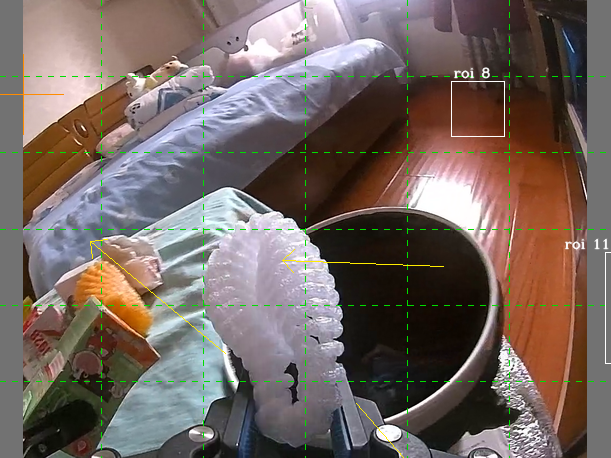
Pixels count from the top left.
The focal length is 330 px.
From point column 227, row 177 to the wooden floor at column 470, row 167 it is 92 centimetres.
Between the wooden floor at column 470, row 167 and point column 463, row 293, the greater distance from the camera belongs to the wooden floor at column 470, row 167.
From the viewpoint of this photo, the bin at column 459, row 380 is 14 centimetres away.
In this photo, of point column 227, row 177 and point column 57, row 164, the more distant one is point column 57, row 164.
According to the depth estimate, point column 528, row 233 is 79 centimetres from the camera.
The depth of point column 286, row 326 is 10 centimetres.
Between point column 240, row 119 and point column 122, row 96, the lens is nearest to point column 240, row 119.
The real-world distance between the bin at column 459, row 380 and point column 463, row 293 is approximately 12 centimetres.
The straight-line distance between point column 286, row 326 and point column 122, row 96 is 302 centimetres.
